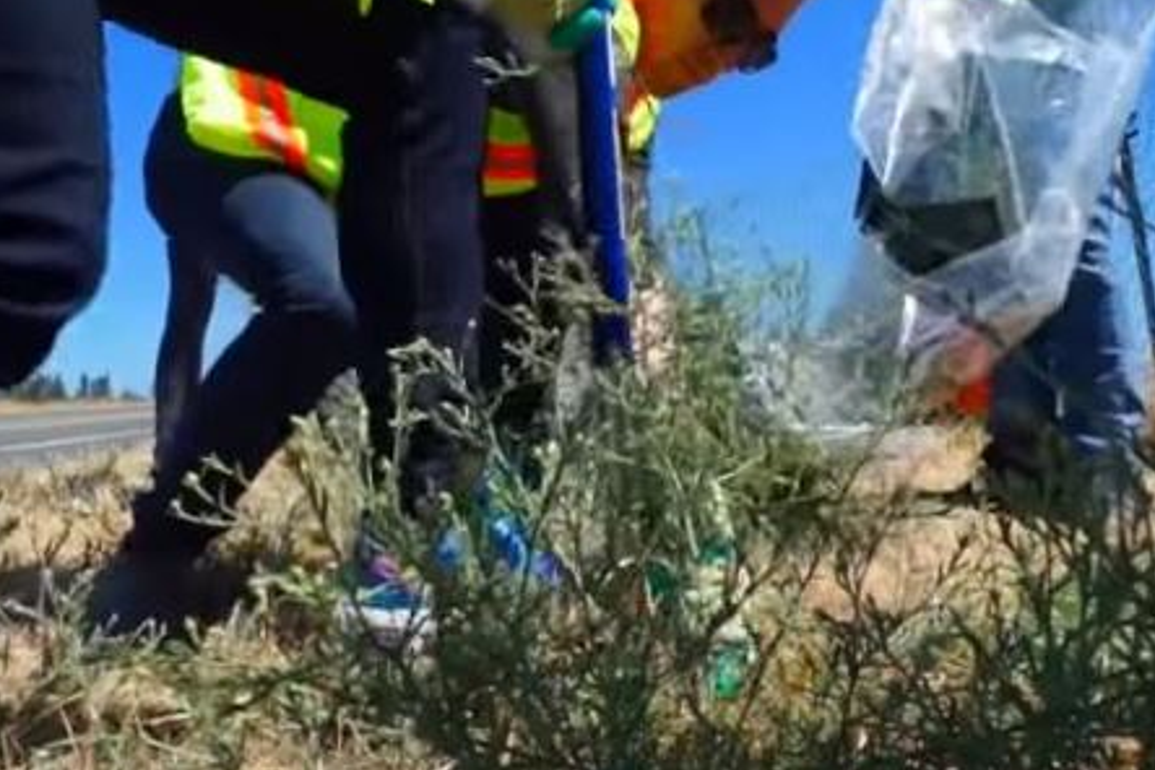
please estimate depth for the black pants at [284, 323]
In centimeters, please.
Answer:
Close to 257.7 cm.
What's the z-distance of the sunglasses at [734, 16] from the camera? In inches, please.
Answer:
Somewhere near 109.9 in.
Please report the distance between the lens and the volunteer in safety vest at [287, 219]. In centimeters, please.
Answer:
About 271.7 cm.
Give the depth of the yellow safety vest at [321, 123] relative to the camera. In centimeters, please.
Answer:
It's 285.7 cm away.
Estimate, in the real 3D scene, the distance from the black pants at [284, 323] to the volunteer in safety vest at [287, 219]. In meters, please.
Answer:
roughly 0.180 m
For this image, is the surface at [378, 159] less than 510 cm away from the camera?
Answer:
yes
